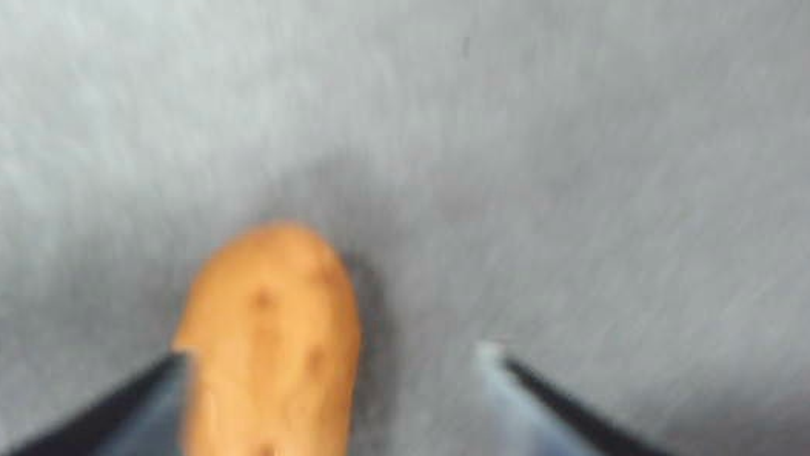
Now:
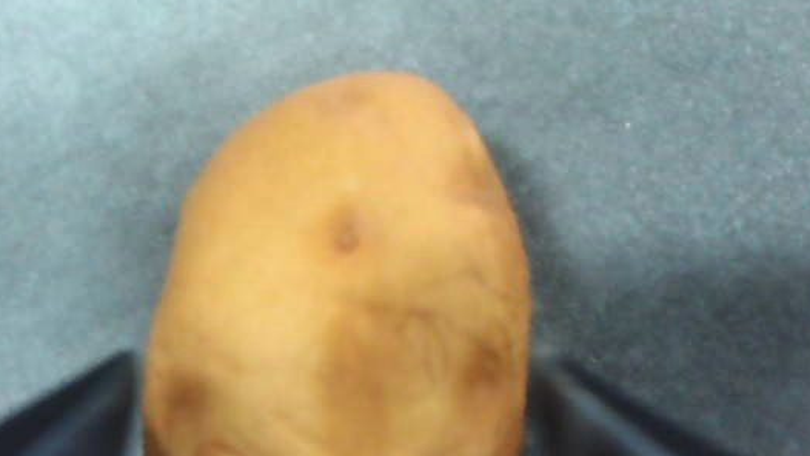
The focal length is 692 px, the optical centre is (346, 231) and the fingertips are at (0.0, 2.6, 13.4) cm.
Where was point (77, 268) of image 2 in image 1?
[127, 322]
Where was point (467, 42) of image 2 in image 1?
[348, 203]
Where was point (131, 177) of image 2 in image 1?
[159, 273]
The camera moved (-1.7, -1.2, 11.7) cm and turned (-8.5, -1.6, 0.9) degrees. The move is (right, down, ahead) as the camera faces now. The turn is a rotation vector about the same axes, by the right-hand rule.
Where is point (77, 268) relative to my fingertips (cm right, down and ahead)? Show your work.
In image 1: (127, 322)
Lens distortion: small
Corrected for the turn = (127, 322) rotated by (8.5, 1.6, -0.9) degrees = (151, 222)
Parallax in x = 151 - 77 = 74 px
Pixels from centre = 151 - 346 = -195 px
Depth = (focal length * move right - pixels from centre * move ahead) / parallax = (692 * (-1.7) - (-195) * 11.7) / 74 = (-1176.4 - (-2281.5)) / 74 = 1105.1 / 74 = 14.9 cm
Right of the camera = (x - centre x) * depth / focal length = (77 - 346) * 14.9 / 692 = -5.8 cm
Down from the camera = (y - centre y) * depth / focal length = (268 - 231) * 14.9 / 692 = 0.8 cm
Offset = (right, down, depth) - fingertips = (-5.8, 0.8, 14.9) - (0.0, 2.6, 13.4) = (-5.8, -1.8, 1.5) cm
Between the fingers? no
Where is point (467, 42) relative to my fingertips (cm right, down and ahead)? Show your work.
In image 1: (348, 203)
Lens distortion: small
Corrected for the turn = (348, 203) rotated by (8.5, 1.6, -0.9) degrees = (366, 99)
Parallax in x = 366 - 467 = -101 px
Pixels from centre = 366 - 346 = 20 px
Depth = (focal length * move right - pixels from centre * move ahead) / parallax = (692 * (-1.7) - 20 * 11.7) / (-101) = (-1176.4 - 234) / (-101) = -1410.4 / (-101) = 14.0 cm
Right of the camera = (x - centre x) * depth / focal length = (467 - 346) * 14.0 / 692 = 2.4 cm
Down from the camera = (y - centre y) * depth / focal length = (42 - 231) * 14.0 / 692 = -3.8 cm
Offset = (right, down, depth) - fingertips = (2.4, -3.8, 14.0) - (0.0, 2.6, 13.4) = (2.4, -6.4, 0.6) cm
Between the fingers? no
